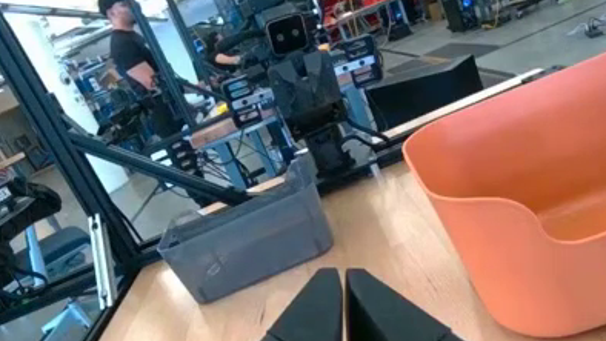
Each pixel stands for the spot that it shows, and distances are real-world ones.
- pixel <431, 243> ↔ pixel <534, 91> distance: 17 cm.
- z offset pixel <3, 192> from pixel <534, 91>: 38 cm.
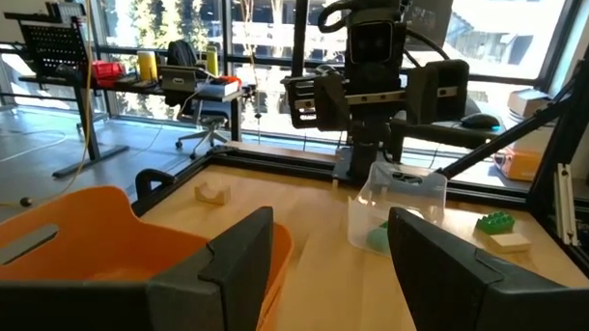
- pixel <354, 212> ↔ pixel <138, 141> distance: 342 cm.
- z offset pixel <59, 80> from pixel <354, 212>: 165 cm.
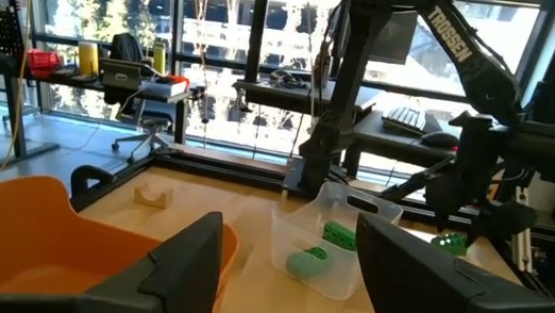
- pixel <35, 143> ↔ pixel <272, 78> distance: 278 cm.
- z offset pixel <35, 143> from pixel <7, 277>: 267 cm.
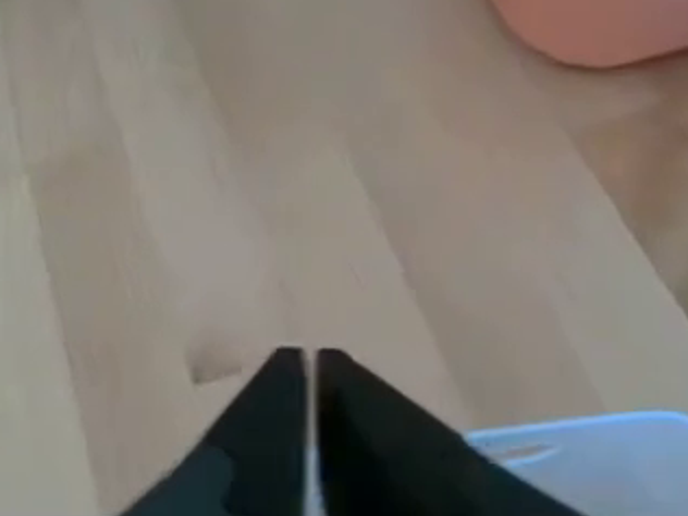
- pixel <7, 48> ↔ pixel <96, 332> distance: 19 cm.
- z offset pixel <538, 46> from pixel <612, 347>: 7 cm.
